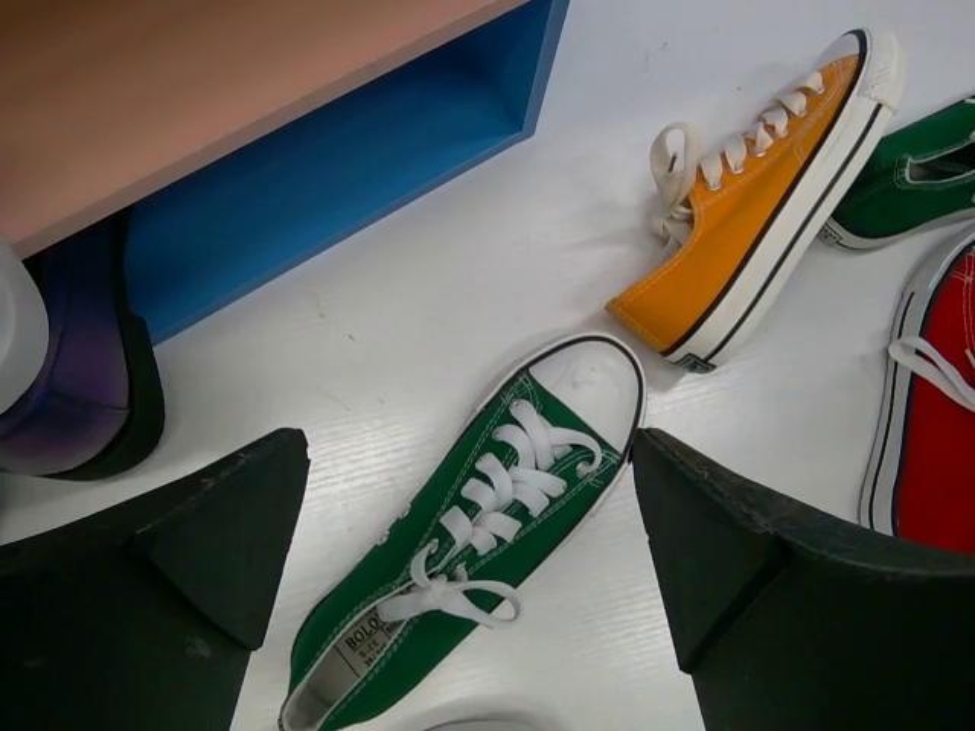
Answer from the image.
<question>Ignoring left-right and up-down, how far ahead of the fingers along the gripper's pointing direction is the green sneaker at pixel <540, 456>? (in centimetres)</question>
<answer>about 8.1 cm</answer>
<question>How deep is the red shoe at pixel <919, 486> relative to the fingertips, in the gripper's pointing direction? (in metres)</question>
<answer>about 0.081 m</answer>
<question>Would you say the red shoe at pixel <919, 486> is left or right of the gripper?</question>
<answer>right</answer>
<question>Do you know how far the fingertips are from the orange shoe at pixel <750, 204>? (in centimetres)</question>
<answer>about 26.4 cm</answer>
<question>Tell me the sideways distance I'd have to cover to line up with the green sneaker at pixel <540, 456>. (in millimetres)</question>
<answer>right by 31 mm</answer>
